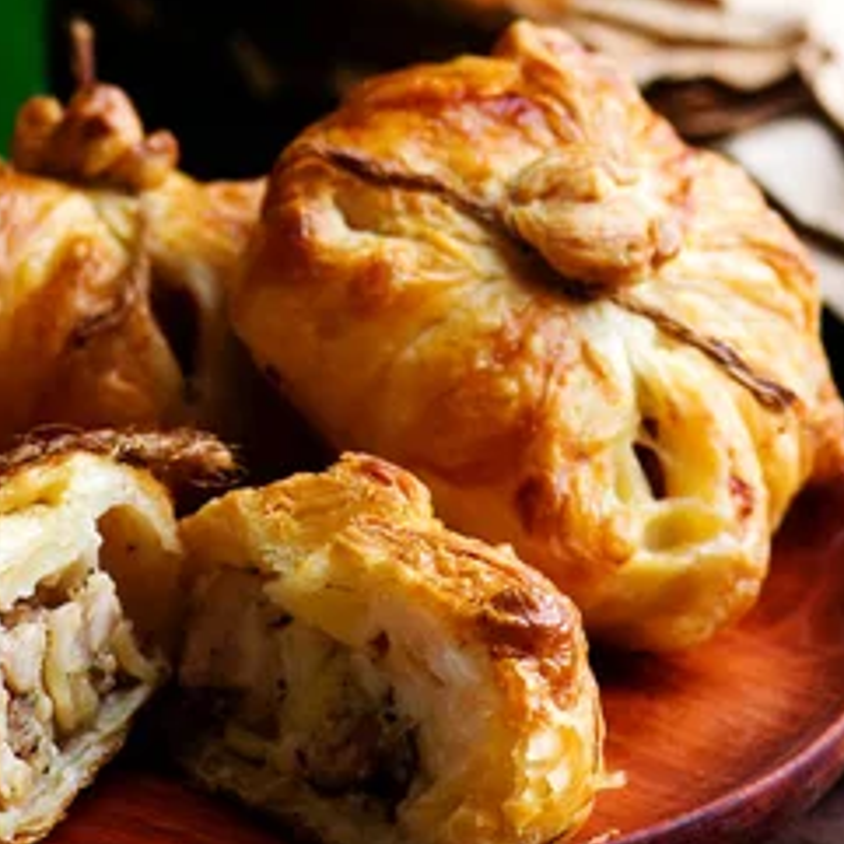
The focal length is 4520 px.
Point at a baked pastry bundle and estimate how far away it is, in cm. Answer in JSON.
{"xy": [555, 327], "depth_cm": 59.3}
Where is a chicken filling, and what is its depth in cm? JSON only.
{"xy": [36, 677], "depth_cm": 55.6}
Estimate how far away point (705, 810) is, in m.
0.558
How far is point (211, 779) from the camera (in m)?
0.566
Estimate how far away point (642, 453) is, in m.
0.607
